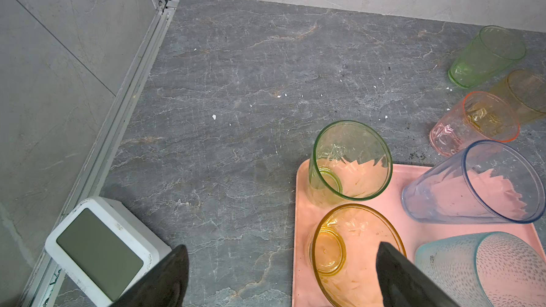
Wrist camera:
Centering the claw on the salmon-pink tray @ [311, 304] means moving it 4 centimetres right and 22 centimetres down.
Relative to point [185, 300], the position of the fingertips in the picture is higher.
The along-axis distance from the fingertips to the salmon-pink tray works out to 9 centimetres.
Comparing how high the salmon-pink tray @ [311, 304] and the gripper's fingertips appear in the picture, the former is lower.
